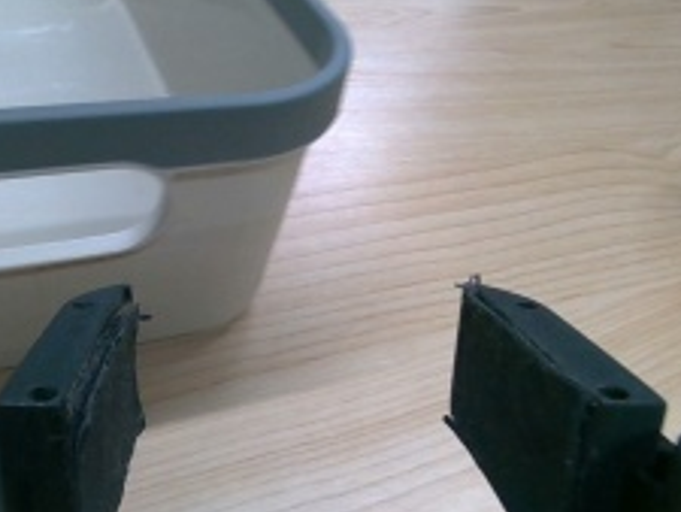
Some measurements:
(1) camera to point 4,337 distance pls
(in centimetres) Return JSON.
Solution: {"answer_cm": 16.4}
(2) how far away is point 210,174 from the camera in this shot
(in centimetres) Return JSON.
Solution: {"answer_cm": 15.0}
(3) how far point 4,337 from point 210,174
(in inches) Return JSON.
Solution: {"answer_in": 2.9}
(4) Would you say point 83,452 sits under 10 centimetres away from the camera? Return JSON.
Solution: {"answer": true}
